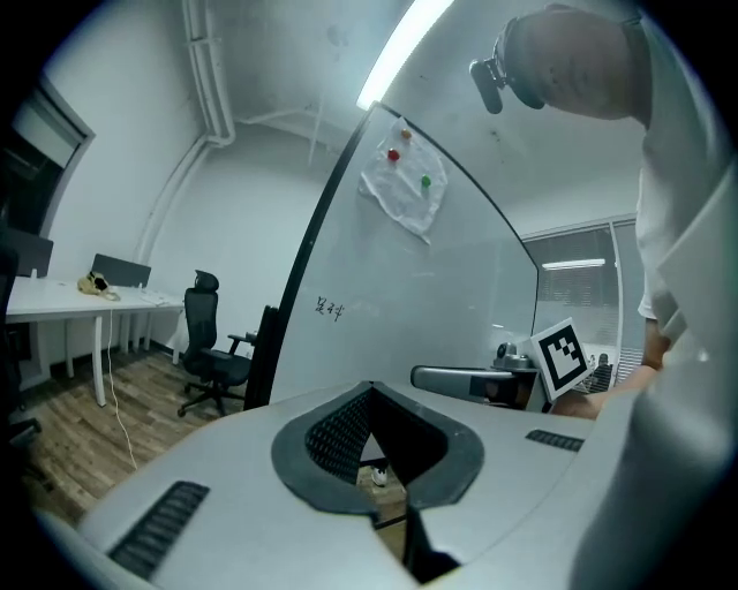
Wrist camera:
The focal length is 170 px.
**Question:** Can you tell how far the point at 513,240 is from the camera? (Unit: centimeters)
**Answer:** ~62.6 centimeters

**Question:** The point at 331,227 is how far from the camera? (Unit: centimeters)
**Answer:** ~28.6 centimeters

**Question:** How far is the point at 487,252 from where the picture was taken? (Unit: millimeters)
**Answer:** ~507 millimeters

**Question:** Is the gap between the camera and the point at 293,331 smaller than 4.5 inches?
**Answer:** no

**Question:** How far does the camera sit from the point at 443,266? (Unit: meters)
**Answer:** ~0.407 meters

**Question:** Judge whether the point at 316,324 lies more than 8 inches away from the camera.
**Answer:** yes

